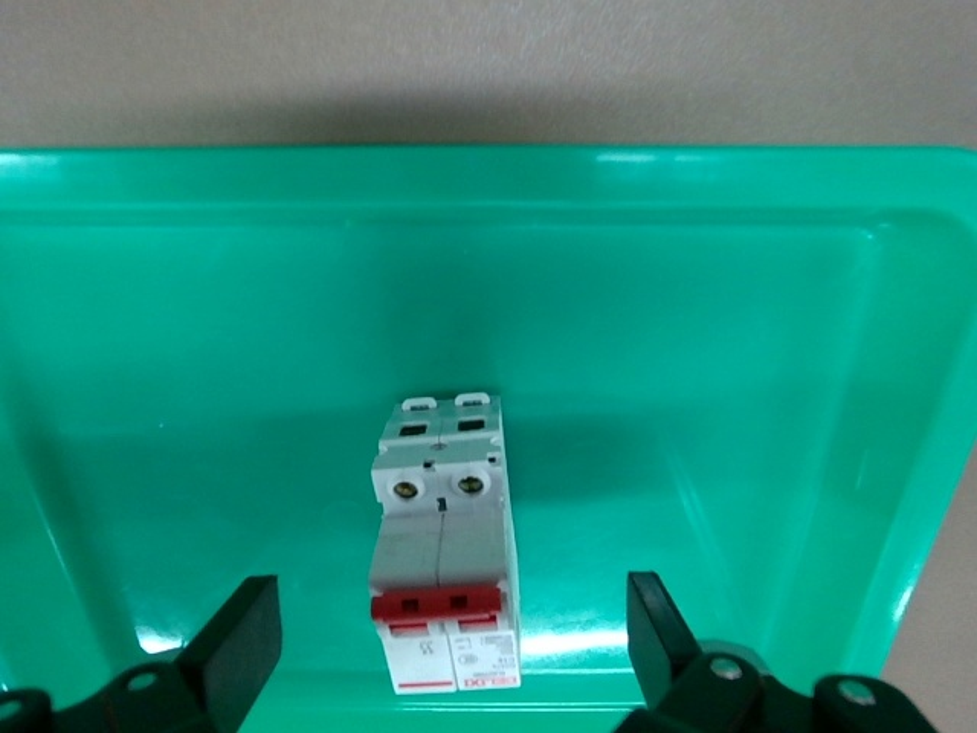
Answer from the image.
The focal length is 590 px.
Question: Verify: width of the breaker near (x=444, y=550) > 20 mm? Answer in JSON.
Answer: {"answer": true}

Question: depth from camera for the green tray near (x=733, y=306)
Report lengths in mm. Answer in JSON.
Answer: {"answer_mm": 184}

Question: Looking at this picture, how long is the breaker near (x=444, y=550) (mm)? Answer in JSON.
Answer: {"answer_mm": 86}

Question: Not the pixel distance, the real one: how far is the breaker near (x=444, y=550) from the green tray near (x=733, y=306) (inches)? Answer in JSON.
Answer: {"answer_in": 4.5}

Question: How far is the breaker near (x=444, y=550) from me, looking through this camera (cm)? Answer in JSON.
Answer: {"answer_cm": 15.4}

